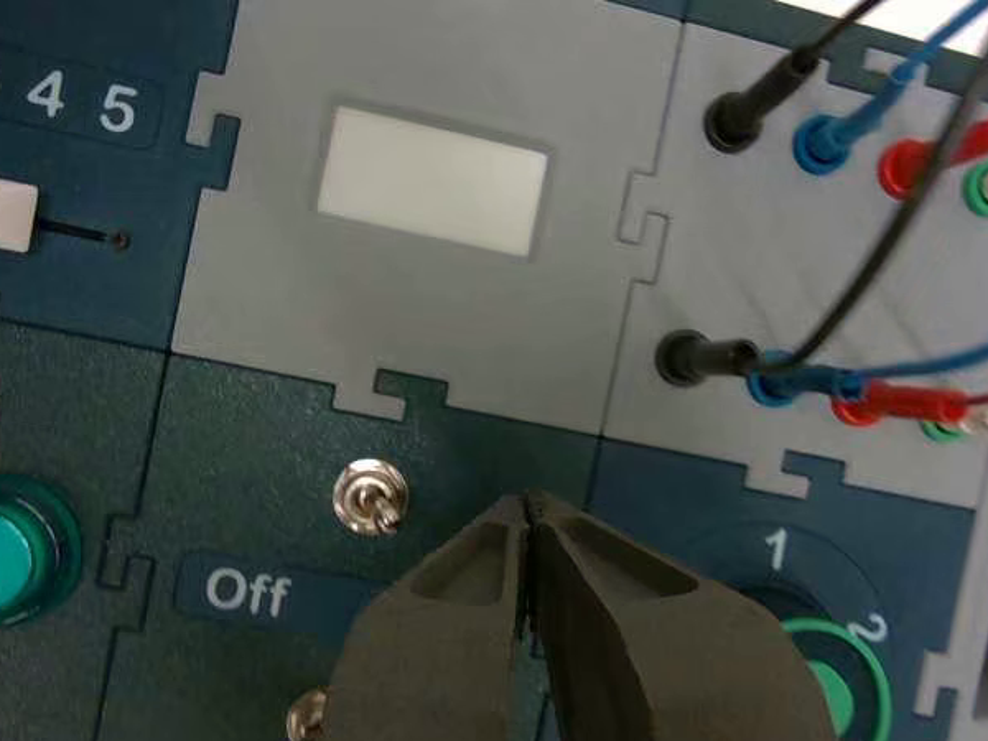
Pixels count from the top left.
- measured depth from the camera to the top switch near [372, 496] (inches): 6.3
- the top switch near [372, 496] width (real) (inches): 0.7
